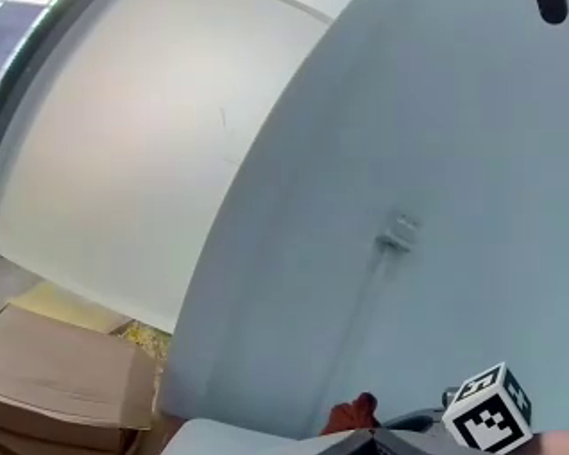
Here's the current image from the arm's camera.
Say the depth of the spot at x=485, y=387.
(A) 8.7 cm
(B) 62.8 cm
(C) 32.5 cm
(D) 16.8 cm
(D)

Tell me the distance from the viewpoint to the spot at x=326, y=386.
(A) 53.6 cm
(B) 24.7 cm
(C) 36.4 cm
(A)

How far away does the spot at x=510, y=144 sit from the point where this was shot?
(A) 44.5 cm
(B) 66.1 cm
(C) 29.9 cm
(B)

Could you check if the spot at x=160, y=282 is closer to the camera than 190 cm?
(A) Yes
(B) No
(A)

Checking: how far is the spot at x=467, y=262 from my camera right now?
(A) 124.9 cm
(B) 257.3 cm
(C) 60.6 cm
(C)

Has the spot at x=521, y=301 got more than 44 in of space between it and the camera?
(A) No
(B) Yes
(A)

